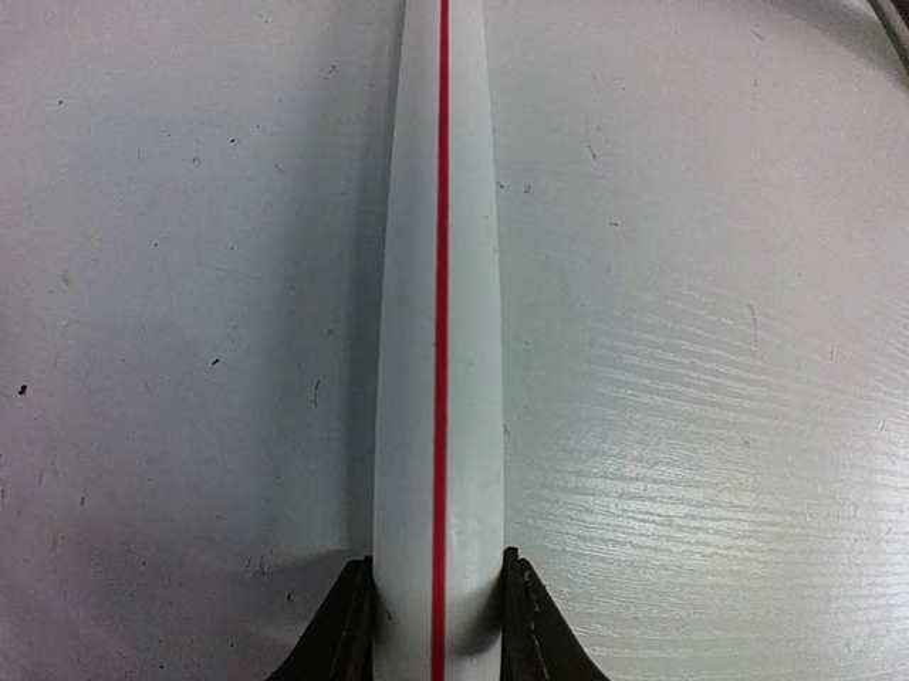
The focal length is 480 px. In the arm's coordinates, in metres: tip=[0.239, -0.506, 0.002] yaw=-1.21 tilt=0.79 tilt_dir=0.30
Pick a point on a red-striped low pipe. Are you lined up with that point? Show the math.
Red-striped low pipe: at (441, 525)
Spot straight below the gripper: (443, 574)
Error right in the picture ≈ -0.002 m
Error up in the picture ≈ 0.012 m
Picture right, in the arm's axes = (cos(yaw), sin(yaw)) = (cos(-1.21), sin(-1.21)) = (0.353, -0.936)
Picture up, in the arm's axes = (-sin(yaw), cos(yaw)) = (0.936, 0.353)
Move = error right × picture right + error up × picture up = -0.002 × (0.353, -0.936) + 0.012 × (0.936, 0.353) = (0.011, 0.006) m
Target = tip + move = (0.239, -0.506) + (0.011, 0.006) = (0.250, -0.500) m
Length of the move = √(0.011² + 0.006²) = 0.013 m
Lined up (within 0.02 m)? 0.013 < 0.02, so yes
